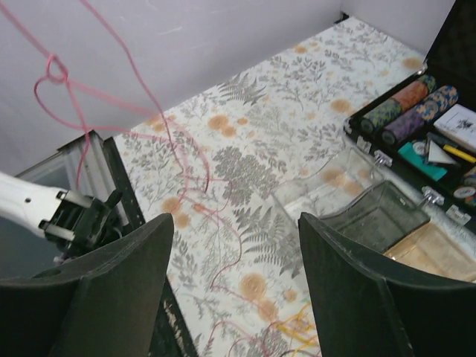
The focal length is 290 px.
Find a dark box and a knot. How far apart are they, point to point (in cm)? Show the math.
Dark box: at (450, 61), depth ≈ 54.1 cm
Knot: at (60, 78), depth ≈ 58.9 cm
Difference in the image plane ≈ 75.9 cm
Depth difference = 58.9 - 54.1 = 4.8 cm
Straight-line distance = √(difference in the image plane² + depth difference²) = √(75.9² + 4.8²) = 76.1 cm
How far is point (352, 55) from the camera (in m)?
0.696
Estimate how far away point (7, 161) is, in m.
0.653
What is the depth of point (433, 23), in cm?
60.9
